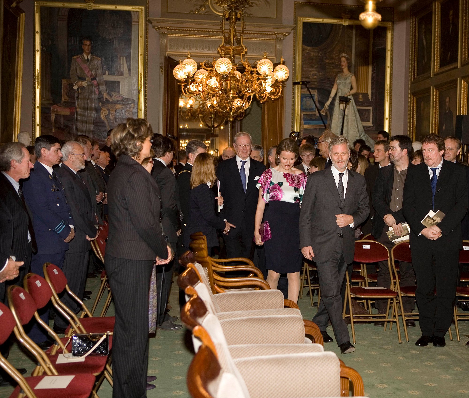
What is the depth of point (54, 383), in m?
2.53
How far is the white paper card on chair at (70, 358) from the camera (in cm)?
292.0
